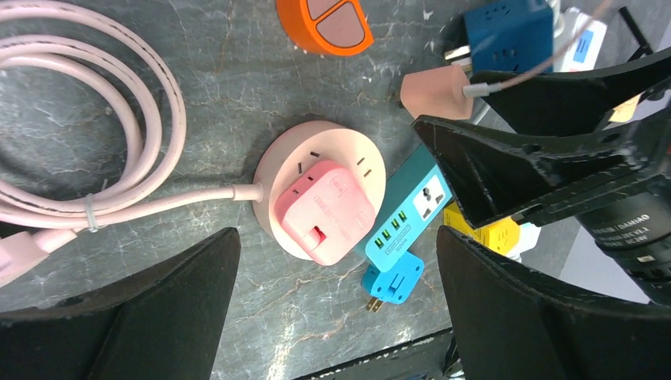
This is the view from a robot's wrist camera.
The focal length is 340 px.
Query: Measured from the pink plug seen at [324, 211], is the socket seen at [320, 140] up or down in the camera frame? Answer in JSON.
Result: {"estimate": "up"}
Query: Is the pink plug too wide to fit between gripper fingers opened all the way to 9cm? Answer in JSON.
Result: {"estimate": false}
Query: Along the camera's axes, how far is it from the socket seen at [320, 140] to the blue adapter seen at [418, 194] in each of left/right, up/down and forward/back? In cm, please. Count right and down and forward as positive. Answer in JSON.
Result: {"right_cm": 8.1, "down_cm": 3.6, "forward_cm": 7.4}
